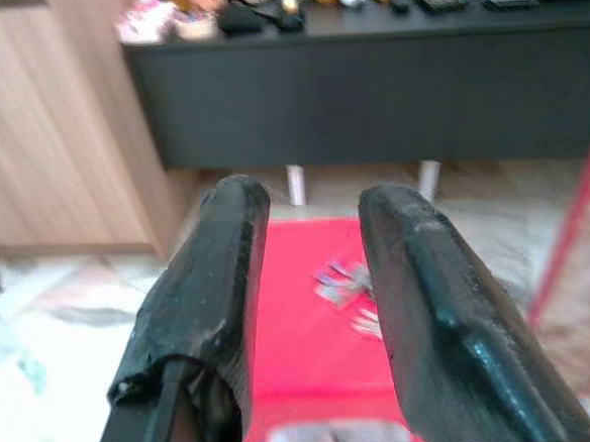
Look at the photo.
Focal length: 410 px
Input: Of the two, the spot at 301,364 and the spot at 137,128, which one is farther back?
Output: spot at 137,128
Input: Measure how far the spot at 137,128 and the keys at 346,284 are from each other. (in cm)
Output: 75
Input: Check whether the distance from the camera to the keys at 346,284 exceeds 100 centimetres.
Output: No
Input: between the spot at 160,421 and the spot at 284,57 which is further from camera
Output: spot at 284,57
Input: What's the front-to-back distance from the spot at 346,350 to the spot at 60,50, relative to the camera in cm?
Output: 34
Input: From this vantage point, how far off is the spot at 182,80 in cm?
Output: 97
